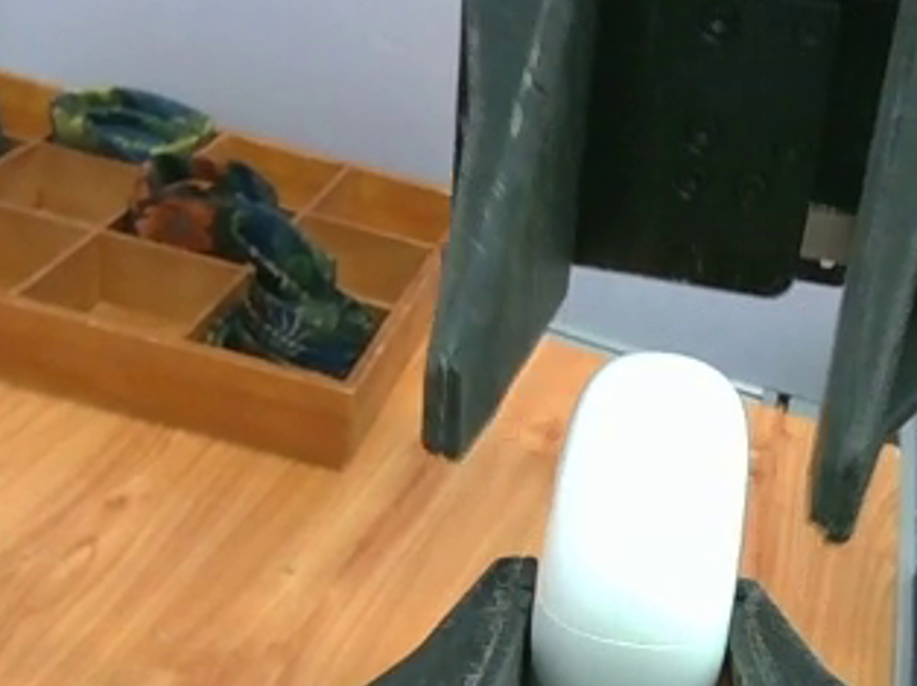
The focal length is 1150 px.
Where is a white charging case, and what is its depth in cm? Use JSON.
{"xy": [643, 550], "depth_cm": 11.4}
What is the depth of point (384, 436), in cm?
61.0
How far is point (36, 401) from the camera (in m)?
0.566
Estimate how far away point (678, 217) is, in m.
0.197
